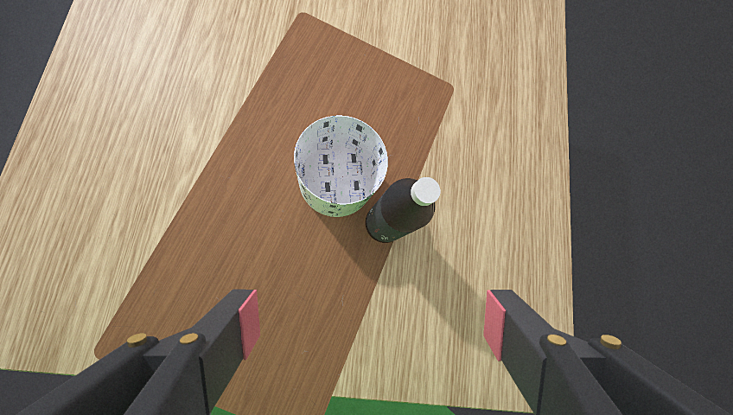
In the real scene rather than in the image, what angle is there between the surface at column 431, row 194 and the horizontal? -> roughly 0 deg
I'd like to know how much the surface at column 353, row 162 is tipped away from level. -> roughly 0 deg
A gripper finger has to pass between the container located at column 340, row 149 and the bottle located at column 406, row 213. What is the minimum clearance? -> roughly 1.1 cm
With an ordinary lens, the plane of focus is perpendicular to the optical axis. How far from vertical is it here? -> roughly 74 deg
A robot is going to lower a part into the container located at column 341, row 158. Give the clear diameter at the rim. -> roughly 13.3 cm
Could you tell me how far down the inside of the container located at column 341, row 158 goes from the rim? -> roughly 10.1 cm
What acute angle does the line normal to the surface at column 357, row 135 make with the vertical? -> roughly 88 deg
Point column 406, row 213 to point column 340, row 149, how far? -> roughly 23.5 cm
